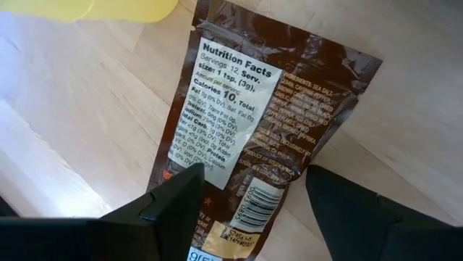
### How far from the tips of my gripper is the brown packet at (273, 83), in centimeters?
Around 4 cm to the brown packet at (273, 83).

